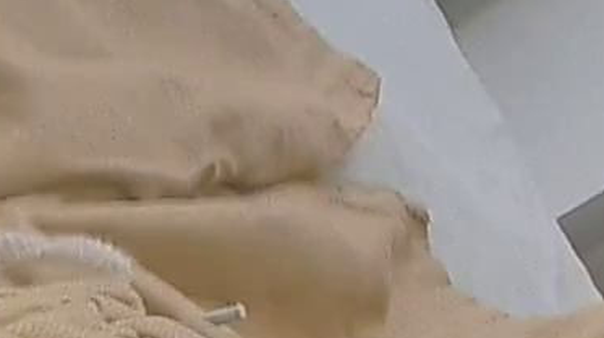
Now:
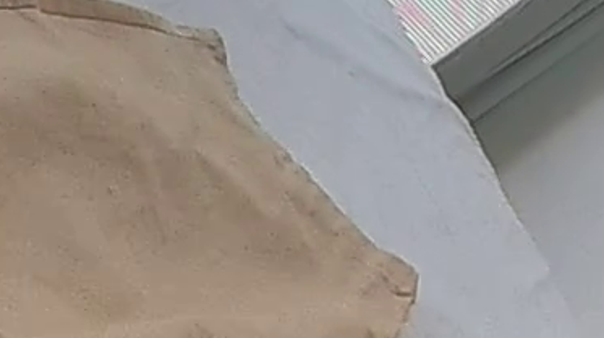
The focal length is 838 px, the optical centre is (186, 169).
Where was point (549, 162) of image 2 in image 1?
[495, 28]
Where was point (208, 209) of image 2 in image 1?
out of view
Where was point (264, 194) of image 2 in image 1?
out of view
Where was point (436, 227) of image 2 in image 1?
[394, 56]
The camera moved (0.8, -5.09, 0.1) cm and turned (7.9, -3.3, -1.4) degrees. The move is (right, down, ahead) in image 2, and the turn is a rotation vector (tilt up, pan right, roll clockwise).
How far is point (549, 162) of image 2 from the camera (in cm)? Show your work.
Match in image 1: (495, 28)
Lens distortion: too large to triangulate
Depth by eye ≈ 215.9 cm
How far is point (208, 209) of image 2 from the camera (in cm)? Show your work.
Match in image 1: out of view, so can't triangulate
Depth by eye ≈ 41.3 cm
